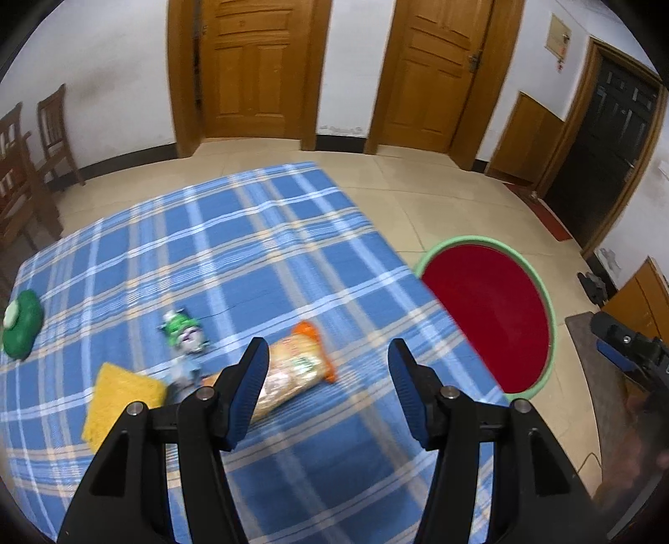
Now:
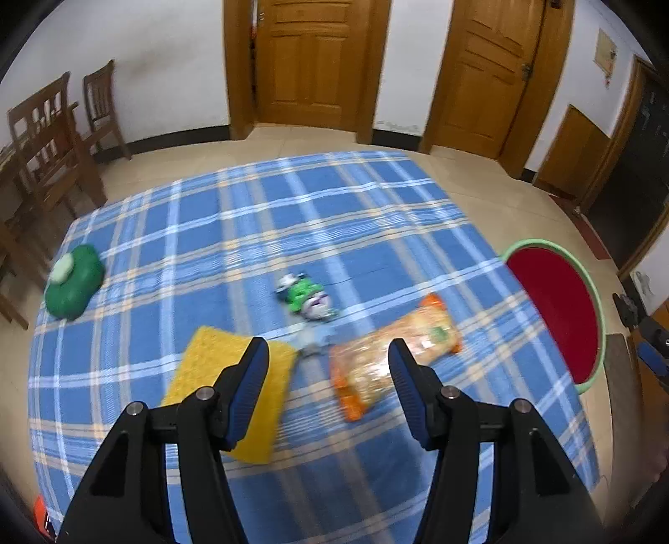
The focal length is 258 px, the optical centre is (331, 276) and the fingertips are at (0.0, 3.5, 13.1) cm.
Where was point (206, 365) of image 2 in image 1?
[108, 397]
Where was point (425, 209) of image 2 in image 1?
[321, 222]
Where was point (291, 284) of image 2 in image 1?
[170, 320]
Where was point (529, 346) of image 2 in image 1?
[439, 364]
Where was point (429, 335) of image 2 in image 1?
[290, 368]
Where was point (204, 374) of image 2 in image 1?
[107, 404]
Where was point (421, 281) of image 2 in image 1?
[302, 305]
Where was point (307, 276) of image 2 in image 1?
[185, 311]
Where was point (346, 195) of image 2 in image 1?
[239, 219]
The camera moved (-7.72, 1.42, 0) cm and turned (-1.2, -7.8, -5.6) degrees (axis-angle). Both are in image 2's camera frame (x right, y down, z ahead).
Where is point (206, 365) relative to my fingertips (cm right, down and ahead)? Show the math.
Match in image 1: (108, 397)
Lens distortion: too large to triangulate
Estimated depth ≈ 14.4 cm
Right of the camera ≈ -8.0 cm
Down from the camera ≈ 5.7 cm
From the fingertips = (right, down, depth) - fingertips = (-8.0, 5.7, 14.4) - (0.0, 3.5, 13.1) = (-8.0, 2.2, 1.3) cm
Between the fingers? no
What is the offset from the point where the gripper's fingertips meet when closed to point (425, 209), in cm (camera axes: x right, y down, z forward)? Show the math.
Match in image 1: (321, 222)
Lens distortion: too large to triangulate
Estimated depth ≈ 28.6 cm
Right of the camera ≈ 11.2 cm
Down from the camera ≈ -8.1 cm
From the fingertips = (right, down, depth) - fingertips = (11.2, -8.1, 28.6) - (0.0, 3.5, 13.1) = (11.2, -11.6, 15.5) cm
Between the fingers? no
